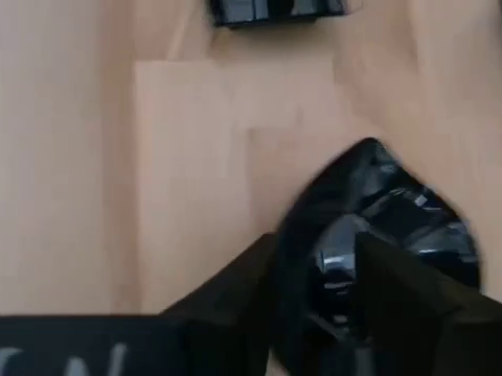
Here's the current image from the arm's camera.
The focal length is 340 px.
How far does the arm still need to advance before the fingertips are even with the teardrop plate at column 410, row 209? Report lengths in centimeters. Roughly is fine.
In the pointing direction, the distance still to close between the jaws and the teardrop plate at column 410, row 209 is 2 cm.
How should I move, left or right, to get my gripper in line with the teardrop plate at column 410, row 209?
For alignment with the teardrop plate at column 410, row 209, the direction of travel is right.
